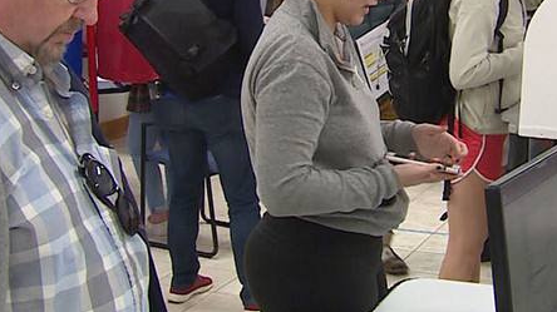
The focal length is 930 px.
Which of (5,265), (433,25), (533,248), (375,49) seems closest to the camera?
(5,265)

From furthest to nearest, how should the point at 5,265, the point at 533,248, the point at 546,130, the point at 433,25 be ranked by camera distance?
the point at 433,25, the point at 546,130, the point at 533,248, the point at 5,265

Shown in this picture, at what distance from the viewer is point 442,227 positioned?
4.83m

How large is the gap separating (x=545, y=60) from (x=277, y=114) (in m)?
0.94

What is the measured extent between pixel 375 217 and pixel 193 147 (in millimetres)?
1732

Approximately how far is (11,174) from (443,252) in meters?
3.48

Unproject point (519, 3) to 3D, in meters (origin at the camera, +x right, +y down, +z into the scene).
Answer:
(0.80, -0.51, 3.03)

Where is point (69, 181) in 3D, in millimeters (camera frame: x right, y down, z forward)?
(-266, 32, 1197)

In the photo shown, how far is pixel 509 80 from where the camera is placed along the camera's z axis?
2.95m

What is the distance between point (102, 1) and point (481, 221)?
263 centimetres

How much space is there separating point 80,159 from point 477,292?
3.46 ft

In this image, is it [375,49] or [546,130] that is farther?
[375,49]

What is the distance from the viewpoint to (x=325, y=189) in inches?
68.1

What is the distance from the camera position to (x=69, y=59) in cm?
446

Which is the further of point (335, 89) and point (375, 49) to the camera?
point (375, 49)

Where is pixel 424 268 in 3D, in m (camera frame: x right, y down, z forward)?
(0.66, 0.51, 4.15)

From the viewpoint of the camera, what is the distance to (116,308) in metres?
1.23

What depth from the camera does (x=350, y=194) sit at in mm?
1758

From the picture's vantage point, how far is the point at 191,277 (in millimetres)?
3748

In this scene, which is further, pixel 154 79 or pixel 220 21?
pixel 154 79

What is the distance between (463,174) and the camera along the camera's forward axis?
2891 mm

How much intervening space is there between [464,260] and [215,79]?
1104 mm

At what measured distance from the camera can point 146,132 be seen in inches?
169
